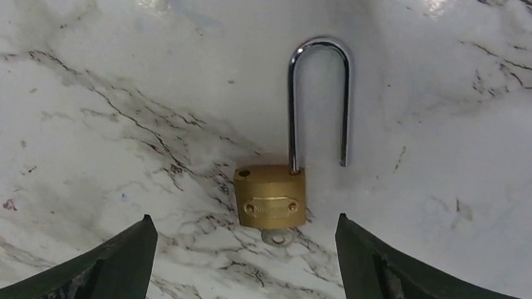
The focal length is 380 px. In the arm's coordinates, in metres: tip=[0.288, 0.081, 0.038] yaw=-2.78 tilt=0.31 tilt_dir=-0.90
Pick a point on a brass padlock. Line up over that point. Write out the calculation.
Brass padlock: at (270, 191)
Where the gripper would land: (248, 209)
Error right in the image ≈ 0.010 m
Error up in the image ≈ 0.010 m
Image right, in the arm's axes = (cos(yaw), sin(yaw)) = (cos(-2.78), sin(-2.78)) = (-0.935, -0.354)
Image up, in the arm's axes = (-sin(yaw), cos(yaw)) = (0.354, -0.935)
Move = error right × image right + error up × image up = 0.010 × (-0.935, -0.354) + 0.010 × (0.354, -0.935) = (-0.006, -0.013) m
Target = tip + move = (0.288, 0.081) + (-0.006, -0.013) = (0.282, 0.068) m
Distance to move = √((-0.006)² + (-0.013)²) = 0.014 m
Lined up before the move (within 0.02 m)? 0.014 < 0.02, so yes
